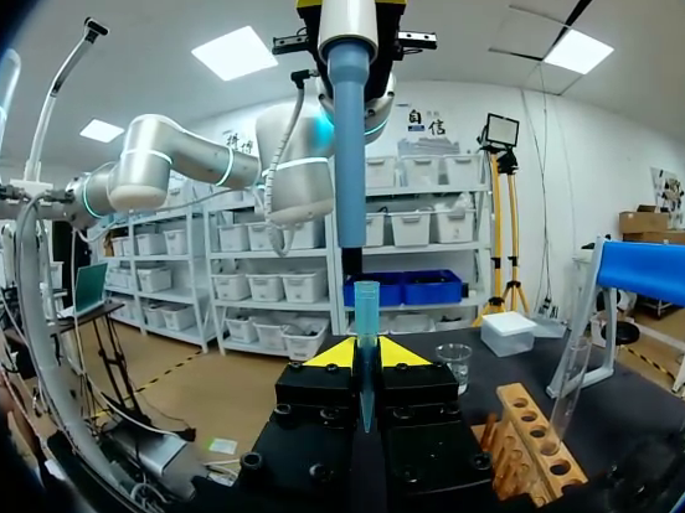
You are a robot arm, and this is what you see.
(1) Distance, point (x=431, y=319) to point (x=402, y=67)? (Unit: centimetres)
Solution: ~231.1 cm
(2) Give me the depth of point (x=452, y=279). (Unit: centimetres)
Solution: ~189.0 cm
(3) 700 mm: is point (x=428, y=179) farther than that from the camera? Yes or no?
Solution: yes
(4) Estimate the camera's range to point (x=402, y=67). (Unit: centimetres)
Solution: ~195.3 cm
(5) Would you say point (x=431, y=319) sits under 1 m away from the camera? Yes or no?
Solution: no
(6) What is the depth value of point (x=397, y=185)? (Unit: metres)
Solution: ~1.872 m
